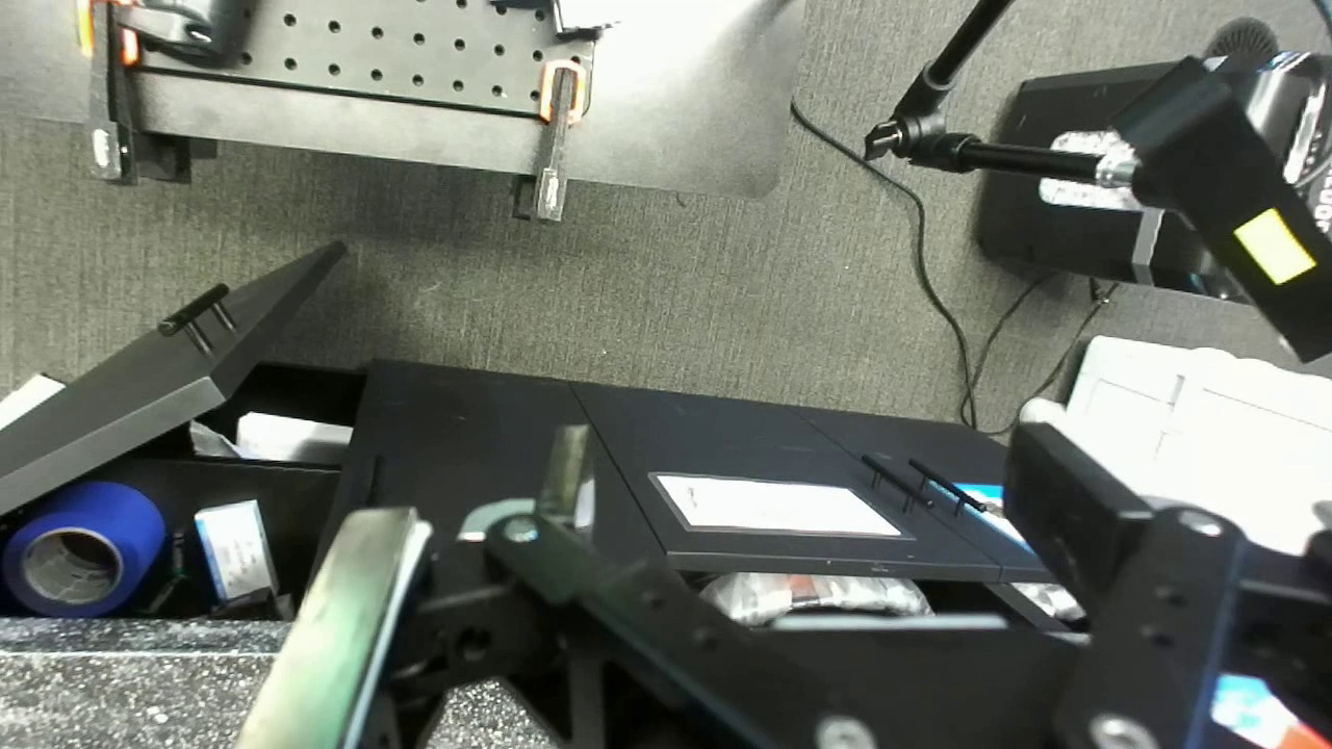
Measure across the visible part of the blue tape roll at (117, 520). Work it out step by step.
Actual span ≈ 11.0 cm
Edge pixels: (45, 511), (130, 596)
Span in the image = √((130 - 45)² + (596 - 511)²) = 120 px
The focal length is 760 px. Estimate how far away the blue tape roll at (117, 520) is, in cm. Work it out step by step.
Depth = focal length × actual span / span in the image = 760 × 11.0 / 120 = 69.7 cm
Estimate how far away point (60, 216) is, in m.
1.082
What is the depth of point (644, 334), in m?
1.306
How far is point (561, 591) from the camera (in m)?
0.098
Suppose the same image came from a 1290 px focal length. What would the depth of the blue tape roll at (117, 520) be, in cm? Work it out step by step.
Depth = focal length × actual span / span in the image = 1290 × 11.0 / 120 = 118.2 cm
